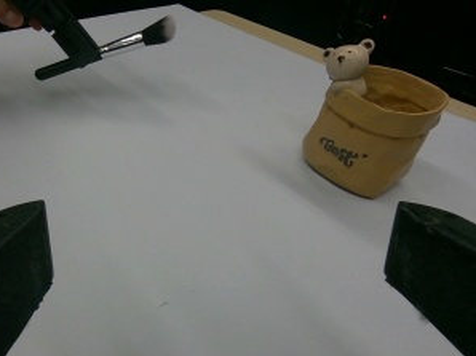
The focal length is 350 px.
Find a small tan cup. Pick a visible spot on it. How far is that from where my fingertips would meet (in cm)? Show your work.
Where the fingertips would meet: at (215, 211), depth ≈ 11.2 cm
Small tan cup: at (363, 139), depth ≈ 24.4 cm
Ahead = object depth - fingertip depth = 24.4 - 11.2 = 13.2 cm
Right of the fingertips ≈ 11.5 cm
Down from the fingertips ≈ -4.3 cm
Straight-line distance = √(ahead² + right² + down²) = √(13.2² + 11.5² + (-4.3)²) = 18.0 cm
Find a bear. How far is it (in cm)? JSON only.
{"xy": [347, 59], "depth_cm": 23.3}
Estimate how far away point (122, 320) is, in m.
0.192
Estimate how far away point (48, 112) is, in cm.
36.5
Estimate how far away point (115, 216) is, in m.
0.253
